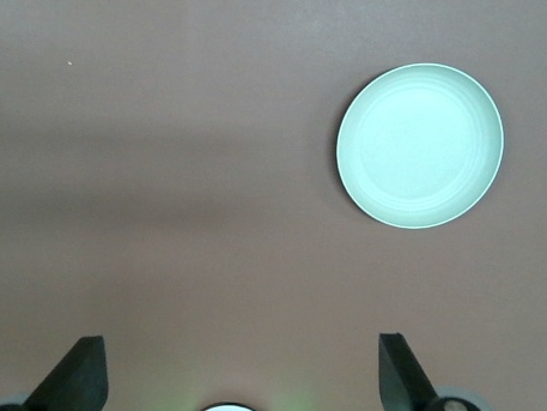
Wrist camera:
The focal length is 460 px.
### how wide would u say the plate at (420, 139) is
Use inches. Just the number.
8.8

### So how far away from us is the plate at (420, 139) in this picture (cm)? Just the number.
63.2

